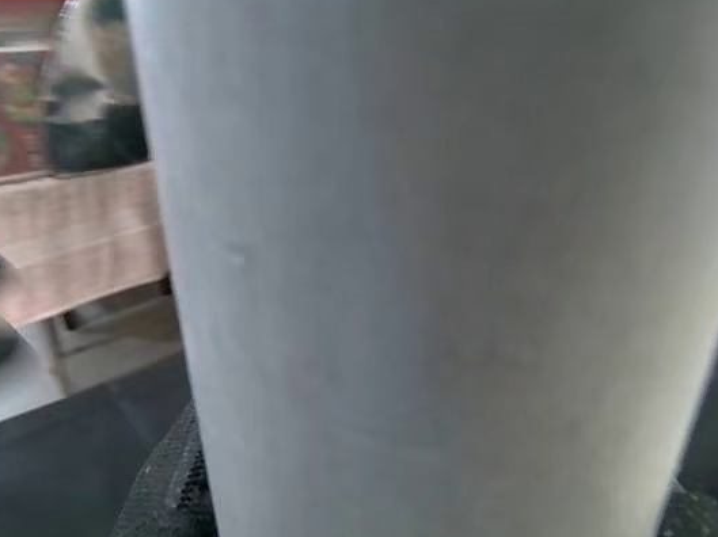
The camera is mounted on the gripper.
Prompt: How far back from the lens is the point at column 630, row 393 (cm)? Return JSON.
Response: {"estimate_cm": 7}

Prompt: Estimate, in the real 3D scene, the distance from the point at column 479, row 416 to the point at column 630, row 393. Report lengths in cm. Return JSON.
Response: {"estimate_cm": 2}

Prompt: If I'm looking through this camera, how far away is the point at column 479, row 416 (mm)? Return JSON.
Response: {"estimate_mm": 67}

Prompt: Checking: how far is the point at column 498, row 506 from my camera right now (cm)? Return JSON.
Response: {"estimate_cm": 7}

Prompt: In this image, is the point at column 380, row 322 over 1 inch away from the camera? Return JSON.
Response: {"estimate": true}

